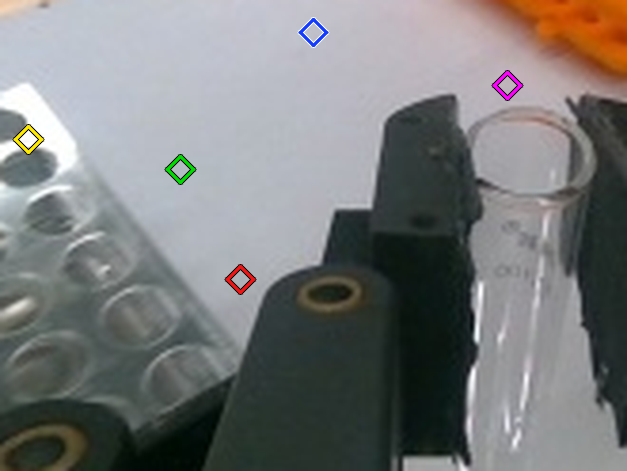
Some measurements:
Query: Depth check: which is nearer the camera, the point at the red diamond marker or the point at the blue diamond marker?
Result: the point at the red diamond marker
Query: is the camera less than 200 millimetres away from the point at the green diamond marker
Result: no
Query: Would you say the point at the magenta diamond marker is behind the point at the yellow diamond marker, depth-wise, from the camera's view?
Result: yes
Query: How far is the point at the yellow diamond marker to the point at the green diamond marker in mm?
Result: about 100 millimetres
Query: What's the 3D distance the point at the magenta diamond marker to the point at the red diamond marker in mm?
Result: about 170 millimetres
